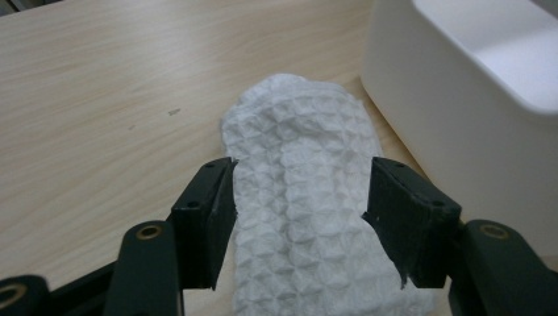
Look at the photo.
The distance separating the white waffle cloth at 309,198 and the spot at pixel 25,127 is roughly 21.6 centimeters.
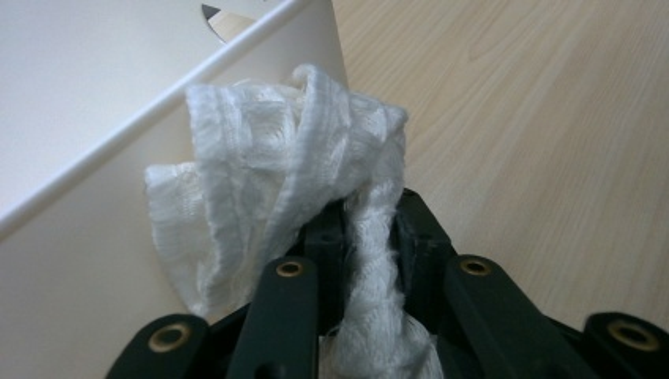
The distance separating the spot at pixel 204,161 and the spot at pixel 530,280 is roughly 16.9 centimeters.
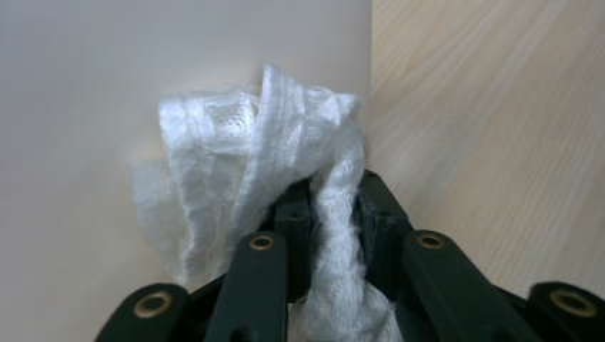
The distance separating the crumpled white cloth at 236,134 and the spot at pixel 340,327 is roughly 5.3 centimeters.
